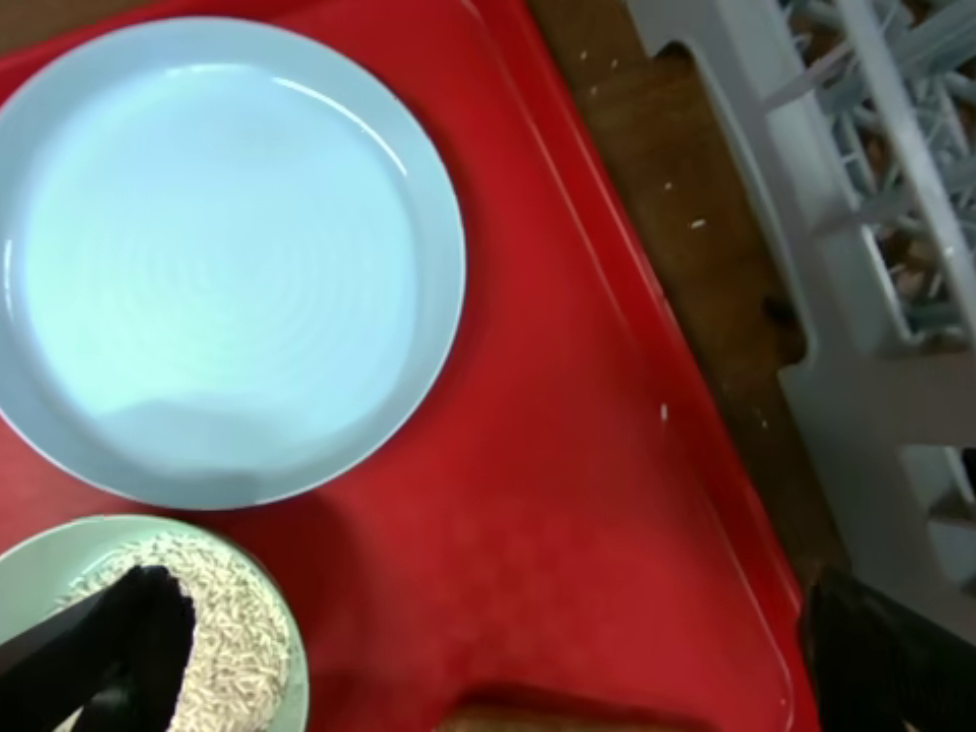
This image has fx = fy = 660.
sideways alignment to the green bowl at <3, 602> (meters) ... left 0.162
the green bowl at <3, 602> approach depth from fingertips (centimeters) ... 8.8
